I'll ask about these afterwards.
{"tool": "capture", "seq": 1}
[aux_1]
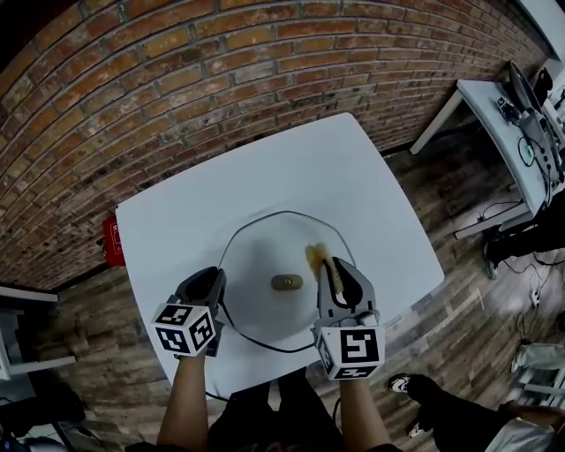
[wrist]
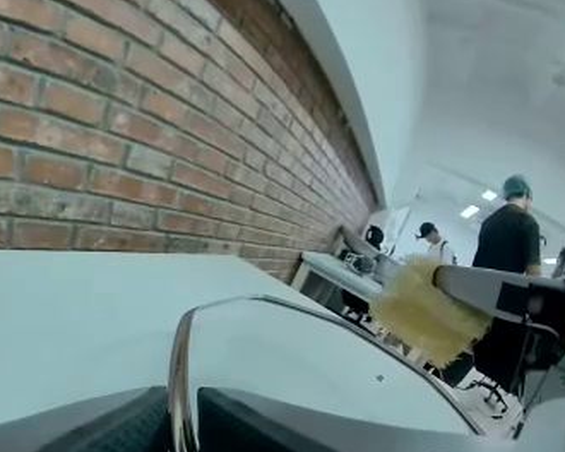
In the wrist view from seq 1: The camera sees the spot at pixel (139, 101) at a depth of 0.42 m.
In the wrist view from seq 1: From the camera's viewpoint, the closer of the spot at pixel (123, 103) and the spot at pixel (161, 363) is the spot at pixel (161, 363).
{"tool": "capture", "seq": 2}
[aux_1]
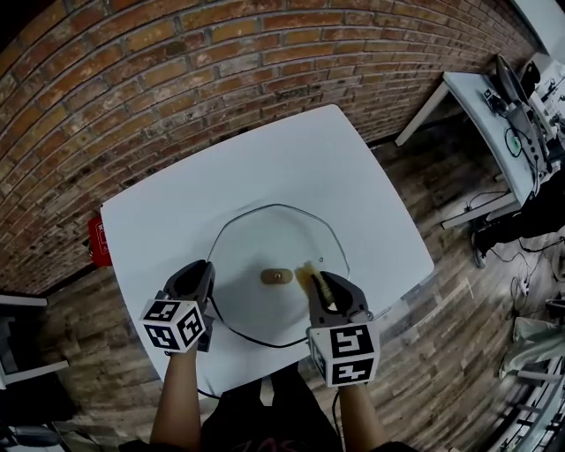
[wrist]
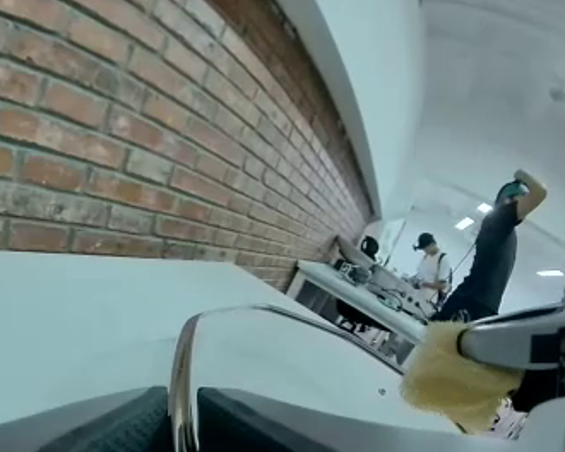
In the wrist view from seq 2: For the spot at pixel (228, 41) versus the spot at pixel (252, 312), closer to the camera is the spot at pixel (252, 312).
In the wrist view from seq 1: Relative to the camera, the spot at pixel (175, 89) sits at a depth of 0.48 m.
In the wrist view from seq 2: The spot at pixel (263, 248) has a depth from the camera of 1.08 m.
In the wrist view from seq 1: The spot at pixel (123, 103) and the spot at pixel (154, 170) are 0.15 m apart.
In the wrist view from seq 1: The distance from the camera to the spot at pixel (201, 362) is 0.21 m.
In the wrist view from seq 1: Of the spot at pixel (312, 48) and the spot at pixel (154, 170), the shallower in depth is the spot at pixel (154, 170).
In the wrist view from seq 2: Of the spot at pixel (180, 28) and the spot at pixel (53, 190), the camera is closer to the spot at pixel (53, 190).
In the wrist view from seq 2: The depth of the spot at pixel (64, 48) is 0.26 m.
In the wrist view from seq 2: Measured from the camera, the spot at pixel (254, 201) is 0.89 m away.
